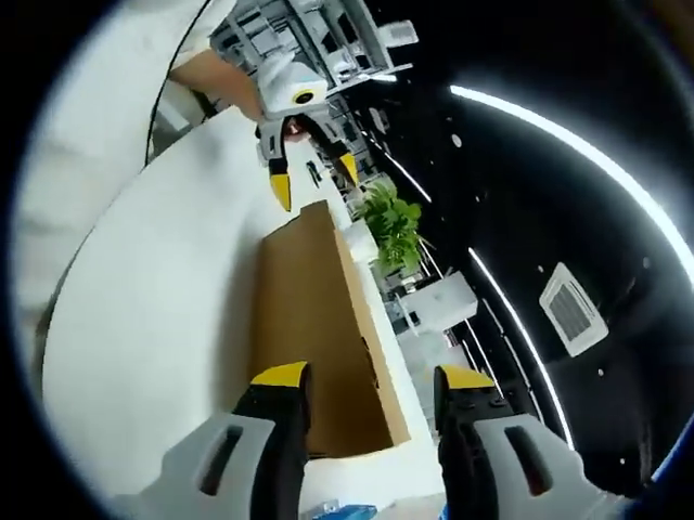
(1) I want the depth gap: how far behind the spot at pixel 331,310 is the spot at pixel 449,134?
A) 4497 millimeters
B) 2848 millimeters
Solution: B) 2848 millimeters
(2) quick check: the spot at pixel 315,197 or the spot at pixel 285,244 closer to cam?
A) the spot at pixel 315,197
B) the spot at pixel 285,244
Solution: B) the spot at pixel 285,244
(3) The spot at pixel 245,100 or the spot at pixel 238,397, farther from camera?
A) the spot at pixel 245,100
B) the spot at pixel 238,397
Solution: A) the spot at pixel 245,100
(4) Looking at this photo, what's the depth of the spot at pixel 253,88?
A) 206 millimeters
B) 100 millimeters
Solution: A) 206 millimeters
